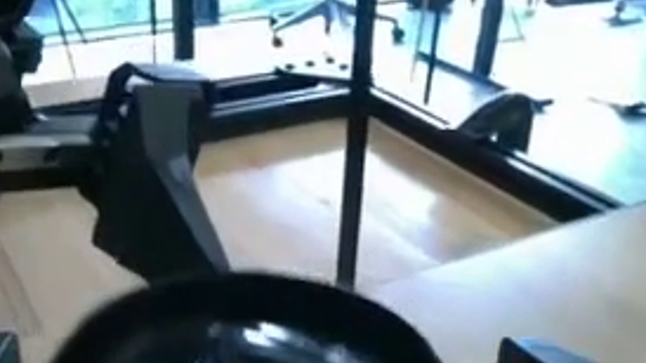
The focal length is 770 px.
- Can you tell how much farther the camera is from the spot at (555,248) than from the spot at (128,71)?
- 117 millimeters
- How far into the scene is the spot at (187,326), counting from the camera?
- 103 millimeters
- How much distance separates the camera from the spot at (222,227)?
- 448 millimeters
- What's the camera's distance to the spot at (328,78)?
- 646 millimeters
- Can you tell me which is farther away, the spot at (628,241) or the spot at (380,213)?
- the spot at (380,213)
- Give the 3D distance separating the spot at (555,248) and the spot at (628,241).
- 36 millimeters
